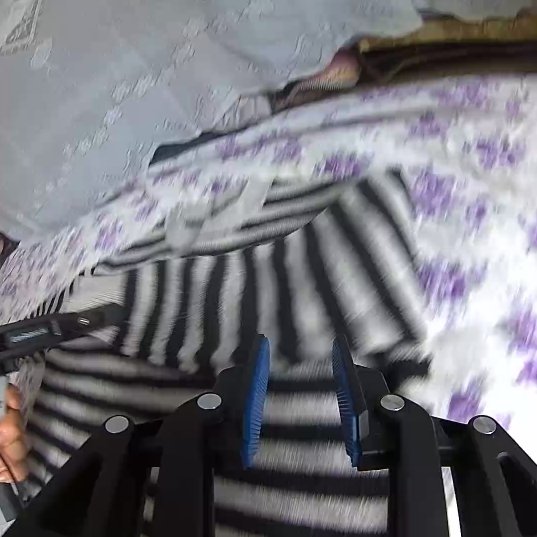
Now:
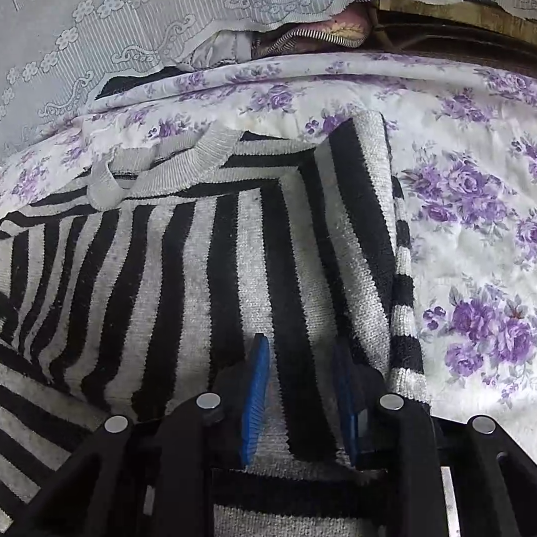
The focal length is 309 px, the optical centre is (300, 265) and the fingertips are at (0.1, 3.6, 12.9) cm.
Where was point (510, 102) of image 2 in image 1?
[463, 110]
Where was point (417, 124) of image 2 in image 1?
[390, 151]
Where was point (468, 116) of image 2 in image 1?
[429, 131]
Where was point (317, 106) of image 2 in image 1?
[320, 152]
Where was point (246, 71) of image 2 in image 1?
[266, 132]
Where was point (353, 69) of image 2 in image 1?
[340, 118]
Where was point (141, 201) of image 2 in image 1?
[210, 241]
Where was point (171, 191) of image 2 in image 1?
[230, 231]
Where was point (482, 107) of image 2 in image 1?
[442, 120]
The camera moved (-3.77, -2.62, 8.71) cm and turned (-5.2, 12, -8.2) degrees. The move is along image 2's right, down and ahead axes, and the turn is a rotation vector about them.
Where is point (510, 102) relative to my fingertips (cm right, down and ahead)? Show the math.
In image 1: (463, 110)
Lens distortion: too large to triangulate
Depth ≈ 18.0 cm
Right of the camera ≈ 17.0 cm
Down from the camera ≈ -13.2 cm
From the fingertips = (right, down, depth) − fingertips = (17.0, -13.2, 18.0) − (0.1, 3.6, 12.9) = (16.9, -16.8, 5.1) cm
Between the fingers? no
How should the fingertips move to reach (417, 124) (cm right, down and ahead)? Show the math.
In image 1: (390, 151)
Lens distortion: large, but it has little effect on this depth
With the camera's turn undone = (390, 151) rotated by (5.2, -12, 8.2) degrees = (342, 133)
Parallax in x = 342 − 417 = -75 px
Pixels from centre = 342 − 300 = 42 px
Depth = (focal length × move right − pixels from centre × move ahead) ÷ parallax = (309 × (-3.77) − 42 × 8.71) ÷ (-75) = (-1164.93 − 365.82) ÷ (-75) = -1530.75 ÷ (-75) = 20.4 cm
Right of the camera ≈ 8.8 cm
Down from the camera ≈ -10.7 cm
From the fingertips = (right, down, depth) − fingertips = (8.8, -10.7, 20.4) − (0.1, 3.6, 12.9) = (8.7, -14.3, 7.5) cm
Between the fingers? no
